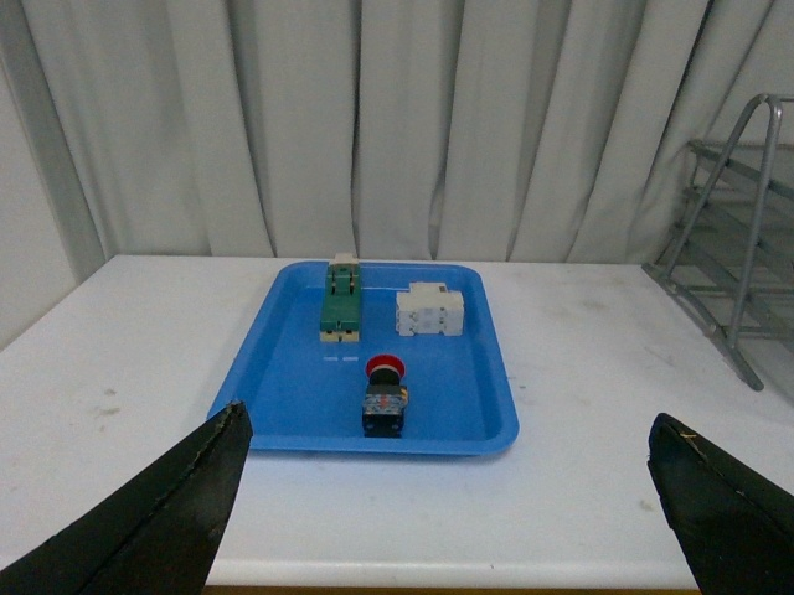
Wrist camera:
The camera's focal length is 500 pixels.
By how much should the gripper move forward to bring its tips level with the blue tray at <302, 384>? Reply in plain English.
The forward offset of the blue tray at <302, 384> from the gripper's fingertips along the gripper's pointing direction is 31.7 cm.

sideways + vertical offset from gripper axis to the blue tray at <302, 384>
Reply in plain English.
The alignment correction needed for the blue tray at <302, 384> in the gripper's frame is 10.4 cm left and 25.2 cm down.

